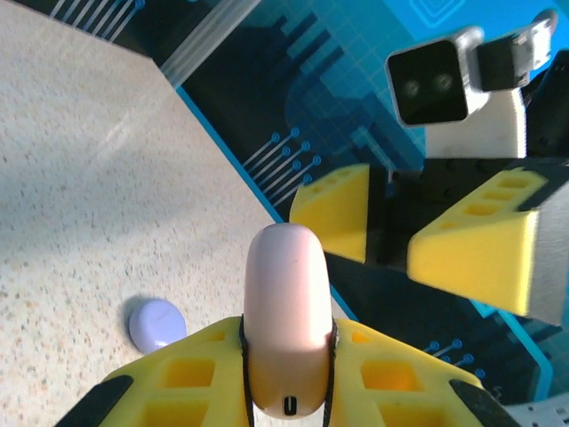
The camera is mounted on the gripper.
**What's the additional depth of the point at (136, 299) compared with the point at (300, 279)? No need to be exact. Write numbers in words.**
Two hundred twenty-two millimetres

**The point at (272, 384) further away than the point at (273, 147)?**
No

**Let me know the depth of the point at (536, 137). No need to be exact. Write numbers in words.**
Two hundred twelve millimetres

